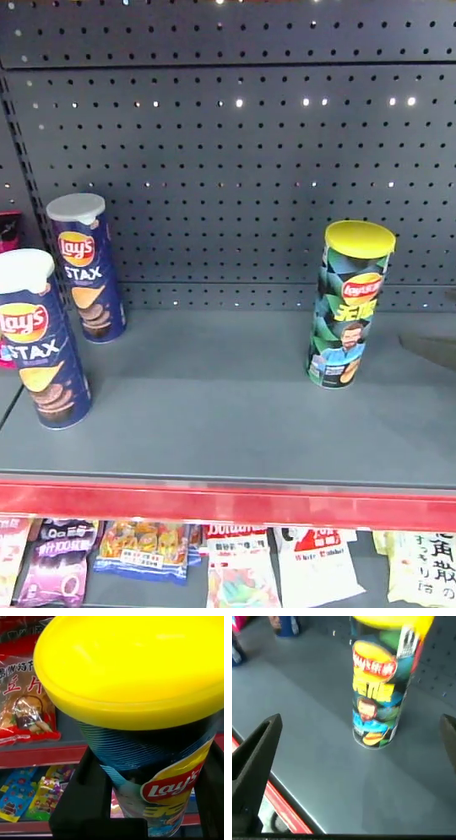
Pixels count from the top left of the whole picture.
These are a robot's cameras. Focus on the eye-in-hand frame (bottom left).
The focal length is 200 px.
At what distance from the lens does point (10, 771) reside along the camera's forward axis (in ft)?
3.018

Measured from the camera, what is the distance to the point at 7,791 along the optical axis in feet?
2.744

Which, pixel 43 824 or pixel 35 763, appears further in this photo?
pixel 43 824

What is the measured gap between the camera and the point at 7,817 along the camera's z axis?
0.774 meters

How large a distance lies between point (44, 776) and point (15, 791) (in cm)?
11.8

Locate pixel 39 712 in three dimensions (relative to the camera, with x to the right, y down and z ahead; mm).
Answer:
(-148, -32, 438)

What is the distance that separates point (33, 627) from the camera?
1.746ft

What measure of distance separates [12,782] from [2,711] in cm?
50.2

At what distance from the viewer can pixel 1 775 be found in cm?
91.9

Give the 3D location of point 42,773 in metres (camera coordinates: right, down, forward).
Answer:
(-0.283, 0.192, 0.877)

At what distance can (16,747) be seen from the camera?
0.449 meters

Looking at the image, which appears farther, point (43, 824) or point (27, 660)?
point (43, 824)

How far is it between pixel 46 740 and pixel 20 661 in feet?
0.639

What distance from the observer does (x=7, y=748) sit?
0.455 m

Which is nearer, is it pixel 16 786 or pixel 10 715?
pixel 10 715

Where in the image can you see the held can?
[147, 666]

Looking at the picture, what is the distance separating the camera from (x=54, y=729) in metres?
0.439

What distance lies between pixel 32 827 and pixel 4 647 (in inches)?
23.85
